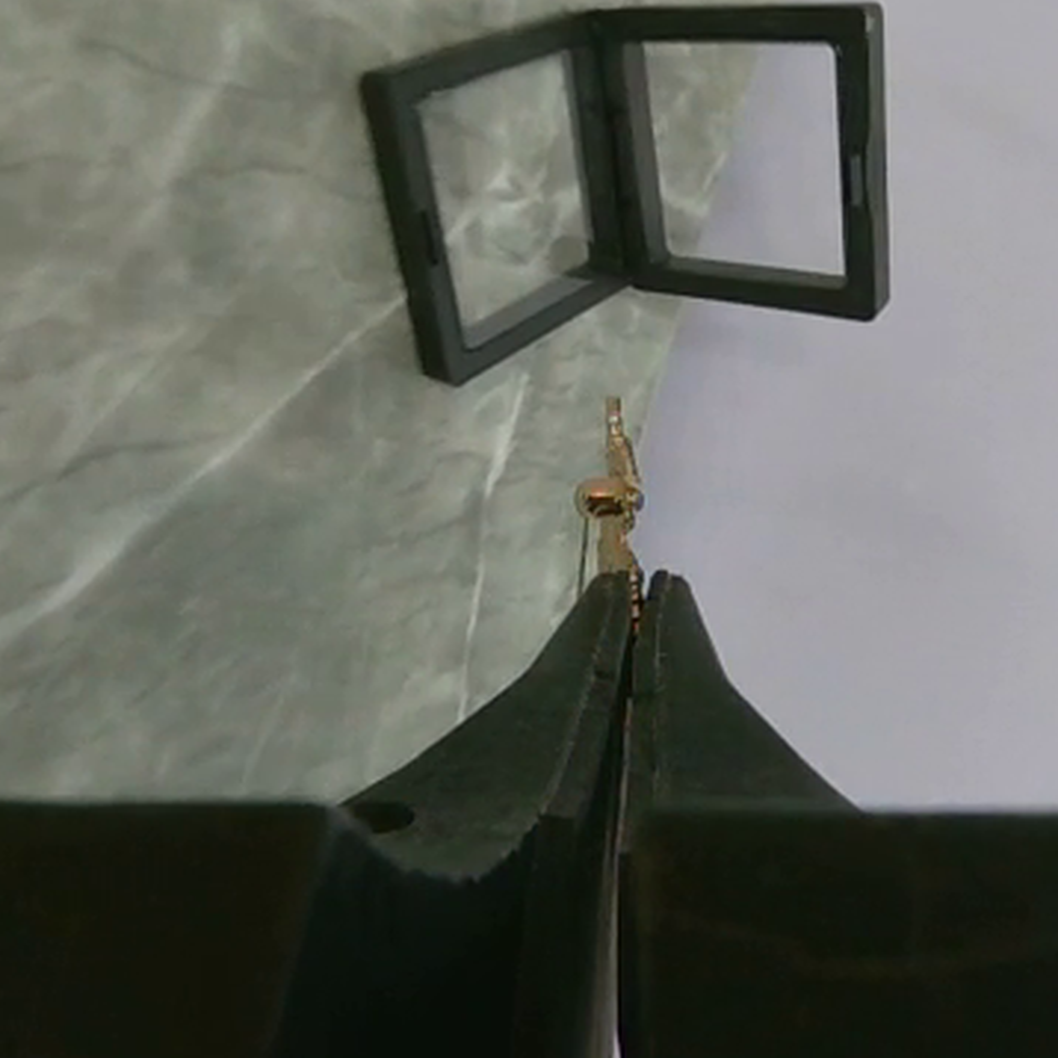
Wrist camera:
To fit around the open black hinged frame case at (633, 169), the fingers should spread 6.8 cm.
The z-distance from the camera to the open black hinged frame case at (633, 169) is 28.5 cm.
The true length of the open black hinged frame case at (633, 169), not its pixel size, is 10.6 cm.
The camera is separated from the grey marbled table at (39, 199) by 18.7 cm.
